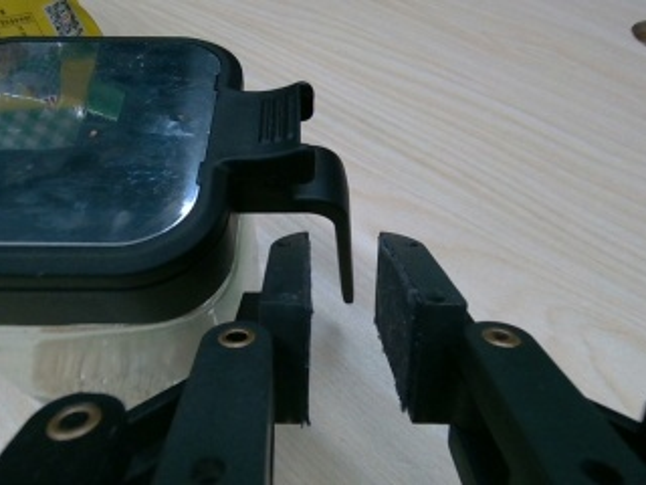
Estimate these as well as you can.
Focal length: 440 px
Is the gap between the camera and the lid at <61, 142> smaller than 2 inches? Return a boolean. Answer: false
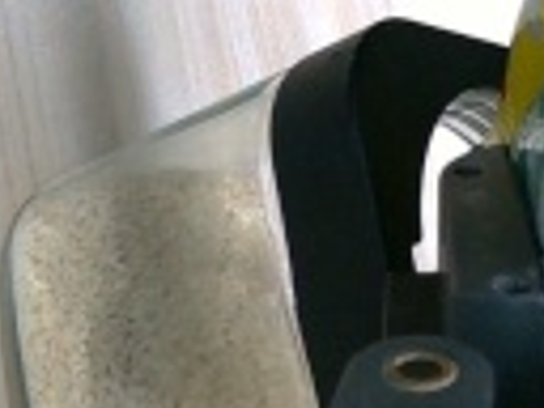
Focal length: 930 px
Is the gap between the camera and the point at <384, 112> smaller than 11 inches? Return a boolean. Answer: true
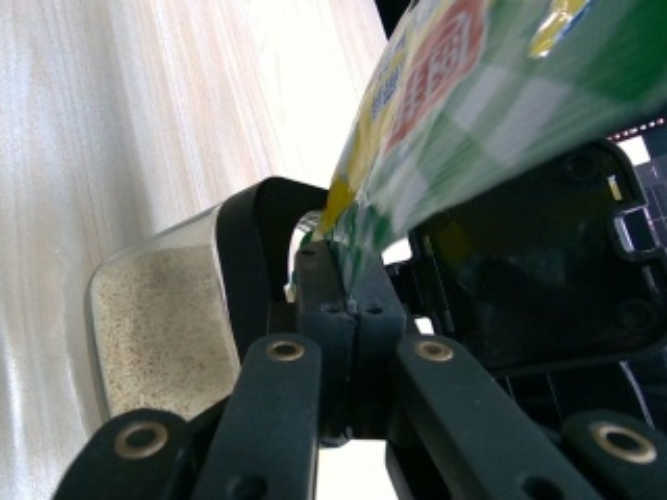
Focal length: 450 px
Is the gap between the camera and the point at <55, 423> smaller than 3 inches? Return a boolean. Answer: false
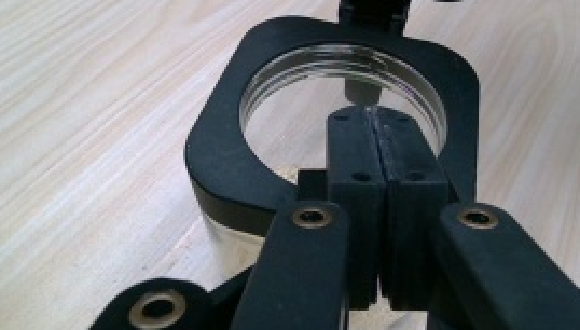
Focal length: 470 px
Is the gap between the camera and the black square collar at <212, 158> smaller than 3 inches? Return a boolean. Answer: false
